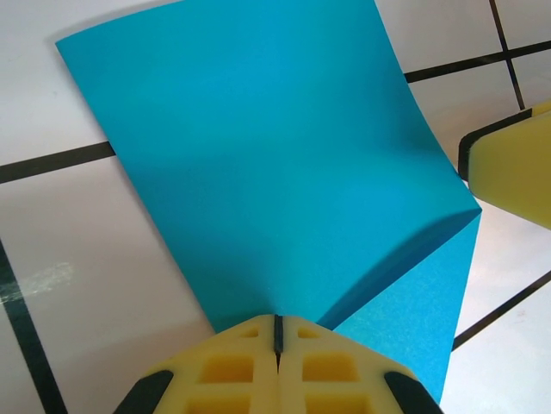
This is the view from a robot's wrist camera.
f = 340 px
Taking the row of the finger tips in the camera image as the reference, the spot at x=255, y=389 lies below it.
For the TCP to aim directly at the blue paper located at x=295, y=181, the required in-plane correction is 0.5 cm right and 3.3 cm up.
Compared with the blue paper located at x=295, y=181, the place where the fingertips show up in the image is lower.
